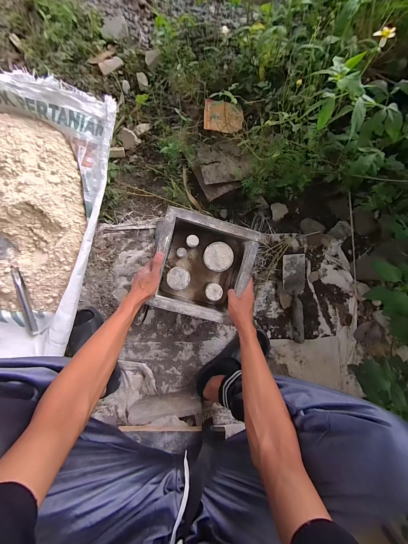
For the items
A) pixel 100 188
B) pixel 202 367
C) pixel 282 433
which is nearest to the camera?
pixel 282 433

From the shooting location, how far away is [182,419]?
0.582 metres

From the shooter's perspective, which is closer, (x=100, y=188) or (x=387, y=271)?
(x=387, y=271)

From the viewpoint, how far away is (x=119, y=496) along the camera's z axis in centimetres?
31.9

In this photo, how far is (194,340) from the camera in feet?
2.212

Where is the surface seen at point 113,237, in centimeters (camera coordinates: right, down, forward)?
(-27.3, -10.2, 65.2)

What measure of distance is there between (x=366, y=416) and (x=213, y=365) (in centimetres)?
39.3

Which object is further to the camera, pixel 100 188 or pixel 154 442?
pixel 100 188

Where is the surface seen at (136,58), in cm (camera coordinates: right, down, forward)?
(-19.7, -62.6, 63.6)

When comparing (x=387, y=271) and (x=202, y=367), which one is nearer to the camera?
(x=387, y=271)

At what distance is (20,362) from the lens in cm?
32.5

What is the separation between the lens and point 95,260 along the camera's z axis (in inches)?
25.55

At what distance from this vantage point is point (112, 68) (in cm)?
63.3

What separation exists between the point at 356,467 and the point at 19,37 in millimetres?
1243

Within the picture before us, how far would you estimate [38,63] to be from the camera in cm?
62.5

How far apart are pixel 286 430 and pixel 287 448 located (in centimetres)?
2.3

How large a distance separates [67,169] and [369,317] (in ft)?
3.298

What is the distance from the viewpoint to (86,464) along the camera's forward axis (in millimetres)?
305

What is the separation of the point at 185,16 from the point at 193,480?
110.1 centimetres

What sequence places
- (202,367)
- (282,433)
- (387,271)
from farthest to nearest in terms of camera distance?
(202,367)
(387,271)
(282,433)

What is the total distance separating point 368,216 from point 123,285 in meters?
0.743

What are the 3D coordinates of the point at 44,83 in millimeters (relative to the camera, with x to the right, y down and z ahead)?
(-420, -496, 569)

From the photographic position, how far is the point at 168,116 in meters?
0.656
